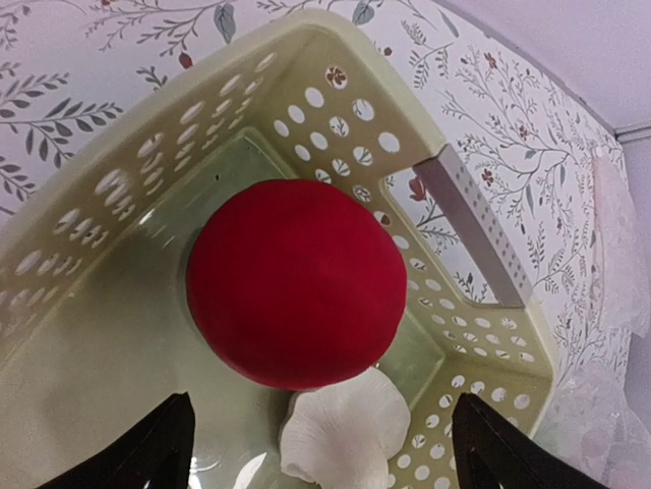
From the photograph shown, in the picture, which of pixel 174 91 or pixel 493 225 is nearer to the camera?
pixel 174 91

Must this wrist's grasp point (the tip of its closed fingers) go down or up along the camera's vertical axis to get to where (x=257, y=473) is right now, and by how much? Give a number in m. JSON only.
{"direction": "down", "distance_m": 0.071}

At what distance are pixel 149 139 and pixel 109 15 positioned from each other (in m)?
0.13

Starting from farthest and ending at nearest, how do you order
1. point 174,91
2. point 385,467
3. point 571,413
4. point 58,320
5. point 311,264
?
1. point 571,413
2. point 385,467
3. point 58,320
4. point 311,264
5. point 174,91

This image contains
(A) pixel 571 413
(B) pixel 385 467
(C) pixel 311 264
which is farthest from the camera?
(A) pixel 571 413

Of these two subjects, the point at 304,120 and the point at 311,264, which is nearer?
the point at 311,264

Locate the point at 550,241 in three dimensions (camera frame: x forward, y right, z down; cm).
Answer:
(29.7, 22.9, 0.2)

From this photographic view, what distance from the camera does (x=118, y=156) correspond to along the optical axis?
70 millimetres

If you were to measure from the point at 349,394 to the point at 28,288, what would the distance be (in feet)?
0.48

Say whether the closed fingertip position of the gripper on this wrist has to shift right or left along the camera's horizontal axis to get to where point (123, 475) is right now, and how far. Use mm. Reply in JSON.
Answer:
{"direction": "left", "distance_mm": 42}

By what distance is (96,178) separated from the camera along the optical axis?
68mm

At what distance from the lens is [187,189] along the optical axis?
0.490 ft

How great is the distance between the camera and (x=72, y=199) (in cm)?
6.5

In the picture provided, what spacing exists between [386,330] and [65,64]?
188mm

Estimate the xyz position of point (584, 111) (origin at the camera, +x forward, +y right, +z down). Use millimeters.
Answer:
(395, 395, -194)

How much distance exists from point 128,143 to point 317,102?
0.244 ft

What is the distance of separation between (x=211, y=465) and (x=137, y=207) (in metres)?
0.13

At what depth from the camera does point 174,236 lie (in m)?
0.14

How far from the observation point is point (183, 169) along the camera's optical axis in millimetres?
138

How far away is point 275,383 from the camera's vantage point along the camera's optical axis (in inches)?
4.27

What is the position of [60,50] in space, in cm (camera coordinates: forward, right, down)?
(12.1, -13.1, -9.5)

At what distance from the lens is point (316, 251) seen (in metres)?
0.10

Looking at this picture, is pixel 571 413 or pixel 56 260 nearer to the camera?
pixel 56 260

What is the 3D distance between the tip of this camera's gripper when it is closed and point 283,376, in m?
0.02

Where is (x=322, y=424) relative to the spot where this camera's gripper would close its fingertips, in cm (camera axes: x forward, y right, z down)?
(6.1, 0.0, 3.9)

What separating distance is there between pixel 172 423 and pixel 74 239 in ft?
0.20

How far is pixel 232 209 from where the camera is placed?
10.6cm
